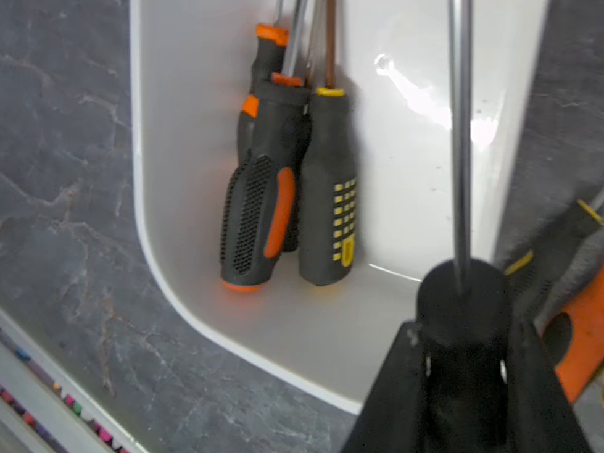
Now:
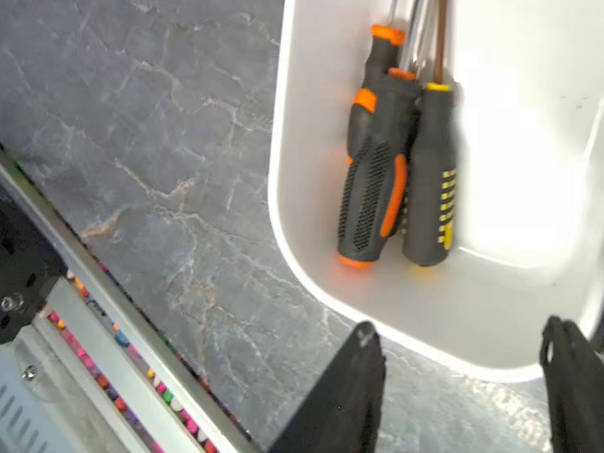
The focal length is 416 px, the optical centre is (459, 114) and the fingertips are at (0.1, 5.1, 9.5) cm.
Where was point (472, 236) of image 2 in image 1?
[377, 248]
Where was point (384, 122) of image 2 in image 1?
[264, 134]
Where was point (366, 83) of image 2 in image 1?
[252, 88]
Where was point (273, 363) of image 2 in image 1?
[178, 370]
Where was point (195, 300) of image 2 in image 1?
[92, 311]
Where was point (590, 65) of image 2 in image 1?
[489, 64]
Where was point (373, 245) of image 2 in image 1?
[258, 268]
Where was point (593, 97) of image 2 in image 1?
[493, 100]
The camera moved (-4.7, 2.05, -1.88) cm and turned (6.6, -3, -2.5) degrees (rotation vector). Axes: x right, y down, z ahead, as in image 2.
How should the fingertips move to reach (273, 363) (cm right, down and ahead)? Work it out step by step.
Match in image 1: (178, 370)
Lens distortion: small
Without the rotation = (178, 370) rotated by (-6.6, 3, 2.5) degrees = (176, 417)
Shift in x = 176 − 273 = -97 px
Pixels from centre = 176 − 459 = -283 px
Depth = (focal length × move right − pixels from centre × move ahead) / shift = (416 × (-4.7) − (-283) × (-1.88)) / (-97) = (-1955.2 − 532.04) / (-97) = -2487.24 / (-97) = 25.6 cm
Right of the camera ≈ -11.6 cm
Down from the camera ≈ 14.3 cm
From the fingertips = (right, down, depth) − fingertips = (-11.6, 14.3, 25.6) − (0.1, 5.1, 9.5) = (-11.7, 9.2, 16.1) cm
Would the fingertips close on that exact spot? no
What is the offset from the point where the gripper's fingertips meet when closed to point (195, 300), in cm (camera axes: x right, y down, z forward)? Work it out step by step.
Match in image 1: (92, 311)
Lens distortion: small
Without the rotation = (92, 311) rotated by (-6.6, 3, 2.5) degrees = (99, 346)
Shift in x = 99 − 195 = -96 px
Pixels from centre = 99 − 459 = -360 px
Depth = (focal length × move right − pixels from centre × move ahead) / shift = (416 × (-4.7) − (-360) × (-1.88)) / (-96) = (-1955.2 − 676.8) / (-96) = -2632 / (-96) = 27.4 cm
Right of the camera ≈ -17.4 cm
Down from the camera ≈ 11.5 cm
From the fingertips = (right, down, depth) − fingertips = (-17.4, 11.5, 27.4) − (0.1, 5.1, 9.5) = (-17.5, 6.4, 17.9) cm
Would the fingertips close on that exact spot? no
